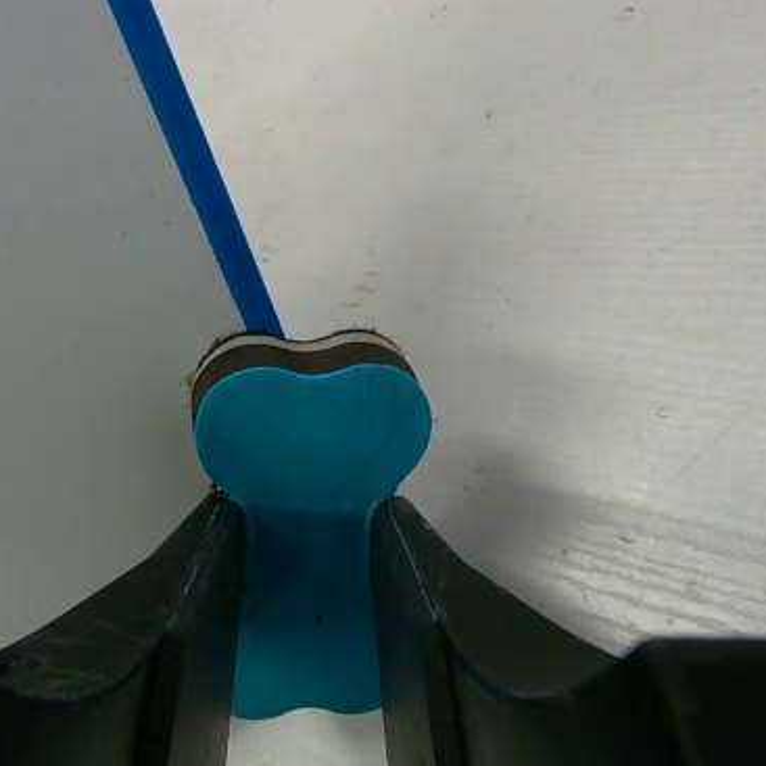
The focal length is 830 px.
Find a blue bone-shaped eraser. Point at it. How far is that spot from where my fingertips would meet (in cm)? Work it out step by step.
Where the fingertips would meet: pixel (292, 499), depth ≈ 14.9 cm
Blue bone-shaped eraser: pixel (309, 431), depth ≈ 13.2 cm
Forward = object depth − fingertip depth = 13.2 − 14.9 = -1.7 cm
Right of the fingertips ≈ 0.3 cm
Down from the fingertips ≈ -1.3 cm
Distance = √(forward² + right² + down²) = √((-1.7)² + 0.3² + (-1.3)²) = 2.2 cm
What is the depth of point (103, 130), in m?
0.131
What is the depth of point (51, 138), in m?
0.129
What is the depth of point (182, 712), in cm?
8.4
